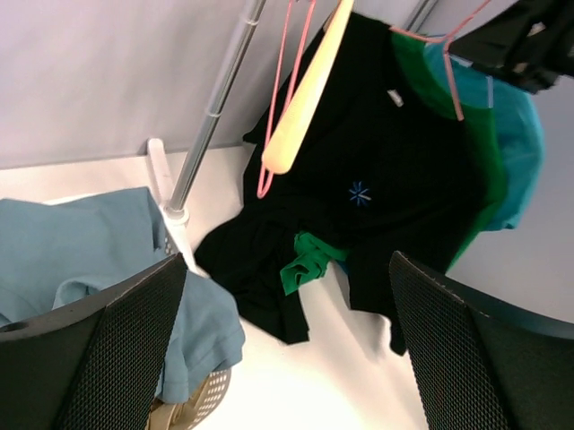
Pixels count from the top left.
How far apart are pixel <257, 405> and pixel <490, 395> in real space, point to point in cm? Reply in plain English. Around 49.6 cm, point to point.
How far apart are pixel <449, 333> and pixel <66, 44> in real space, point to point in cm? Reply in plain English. Around 59.1 cm, point to point.
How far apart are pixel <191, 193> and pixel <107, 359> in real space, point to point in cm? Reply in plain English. Around 62.7 cm, point to point.
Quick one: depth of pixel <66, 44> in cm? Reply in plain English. It's roughly 48.3 cm from the lens.
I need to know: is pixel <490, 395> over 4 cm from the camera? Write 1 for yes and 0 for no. 1
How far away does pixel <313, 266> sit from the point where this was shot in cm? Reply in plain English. Its depth is about 63.1 cm.
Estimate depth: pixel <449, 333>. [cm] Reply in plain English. Pixel <449, 333> sits about 9.3 cm away.
